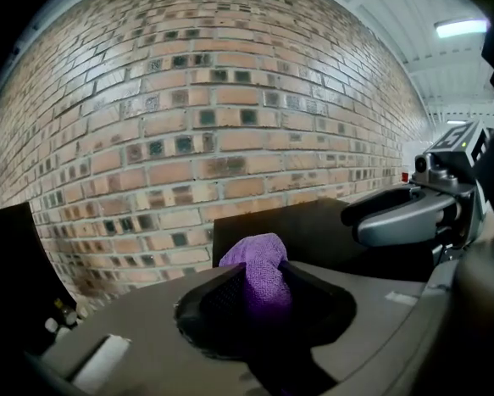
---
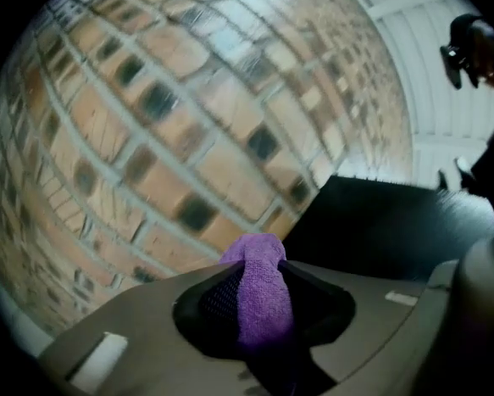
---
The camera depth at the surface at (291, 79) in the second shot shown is 5.6 inches.
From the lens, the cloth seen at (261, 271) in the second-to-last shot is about 3.2 inches away.
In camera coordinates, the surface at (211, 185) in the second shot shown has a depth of 6.0 inches.
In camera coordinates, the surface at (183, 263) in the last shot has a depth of 6.4 inches.
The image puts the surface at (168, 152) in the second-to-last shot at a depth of 11.0 inches.
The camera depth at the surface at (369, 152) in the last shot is 10.1 inches.
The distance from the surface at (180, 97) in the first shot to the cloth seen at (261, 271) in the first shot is 15.3 inches.
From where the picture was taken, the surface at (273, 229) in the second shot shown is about 7.9 inches away.
